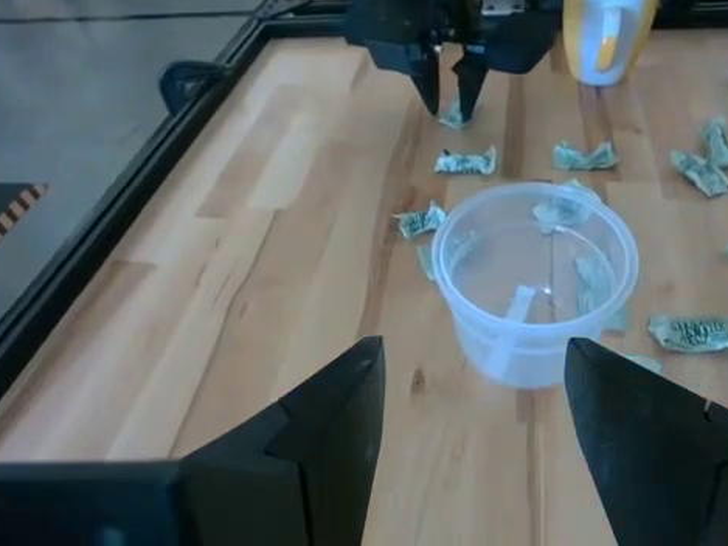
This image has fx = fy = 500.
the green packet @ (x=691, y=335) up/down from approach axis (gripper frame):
3.5 inches down
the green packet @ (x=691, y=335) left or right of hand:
Right
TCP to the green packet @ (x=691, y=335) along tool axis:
7.2 inches
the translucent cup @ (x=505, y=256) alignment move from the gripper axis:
1.7 inches to the right; 2.4 inches down
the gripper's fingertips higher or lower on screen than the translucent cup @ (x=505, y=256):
Lower
